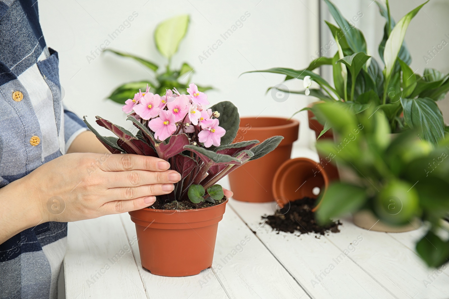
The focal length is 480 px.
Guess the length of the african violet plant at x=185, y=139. Approx. 22.2 cm
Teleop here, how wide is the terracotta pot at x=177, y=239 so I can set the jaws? Approx. 10.0 cm
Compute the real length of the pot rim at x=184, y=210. Approx. 11.3 cm
